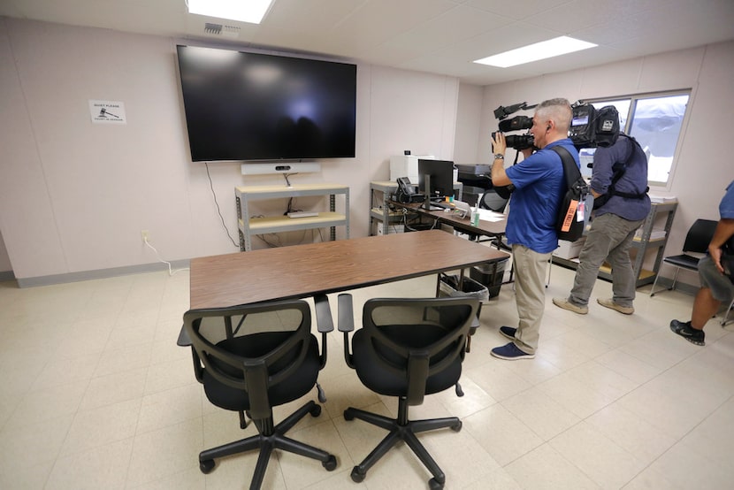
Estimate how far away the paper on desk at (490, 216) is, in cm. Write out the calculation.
Opposite edges: (479, 213), (505, 218)
Actual size ≈ 25.2 cm
Size in the image = √((505 − 479)² + (218 − 213)²) = 26 px
Focal length ≈ 330 px
Distance = focal length × actual size / size in the image = 330 × 25.2 / 26 = 319.8 cm
